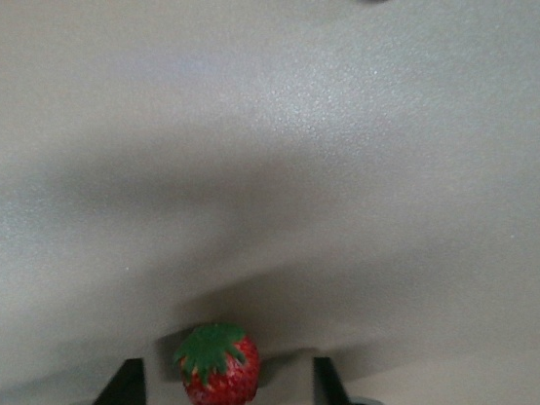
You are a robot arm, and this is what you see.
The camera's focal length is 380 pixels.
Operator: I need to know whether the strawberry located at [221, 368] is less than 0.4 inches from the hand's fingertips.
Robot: no
